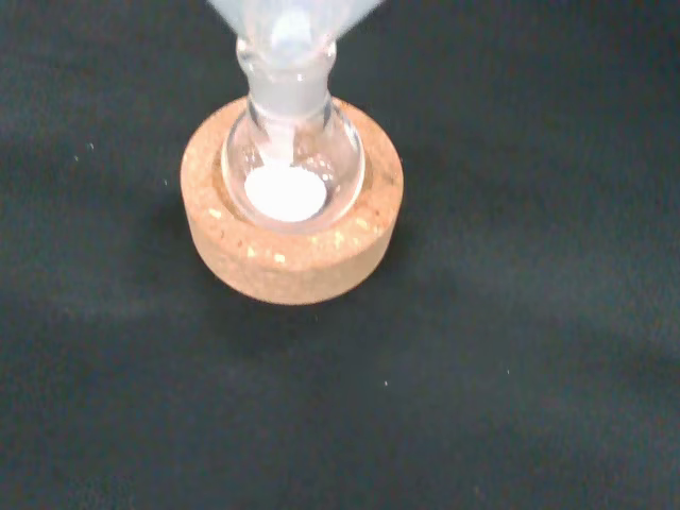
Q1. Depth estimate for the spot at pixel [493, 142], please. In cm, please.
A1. Close to 28.7 centimeters.

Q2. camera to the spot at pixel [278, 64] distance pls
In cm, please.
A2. The depth is 16.9 centimeters.

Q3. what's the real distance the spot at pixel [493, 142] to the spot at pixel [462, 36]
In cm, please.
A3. About 6.7 centimeters, straight-line.

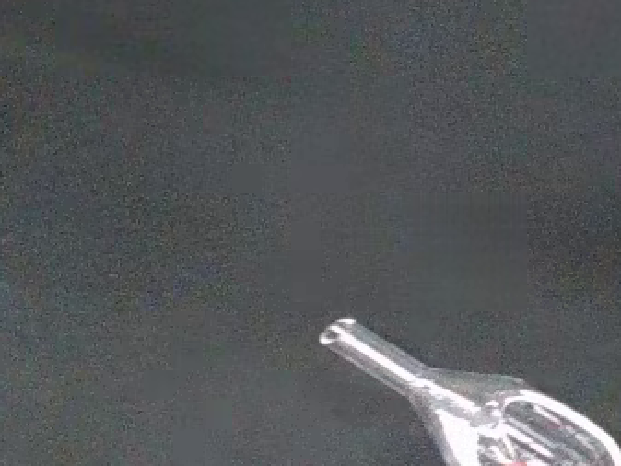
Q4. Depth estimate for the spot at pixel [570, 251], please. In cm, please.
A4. Close to 40.0 centimeters.

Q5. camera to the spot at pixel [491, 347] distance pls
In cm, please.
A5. The depth is 37.5 centimeters.

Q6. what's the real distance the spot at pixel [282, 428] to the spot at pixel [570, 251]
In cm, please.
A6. About 12.5 centimeters, straight-line.

